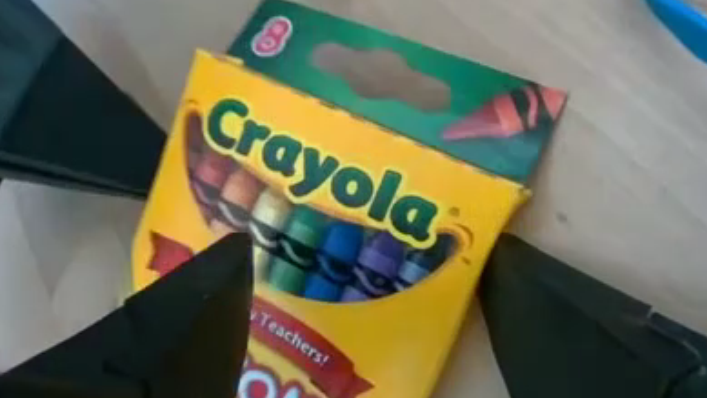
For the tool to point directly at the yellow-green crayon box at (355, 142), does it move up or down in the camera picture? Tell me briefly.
Head up to aim at the yellow-green crayon box at (355, 142).
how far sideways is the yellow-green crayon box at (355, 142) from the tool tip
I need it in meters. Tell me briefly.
Around 0.003 metres left.
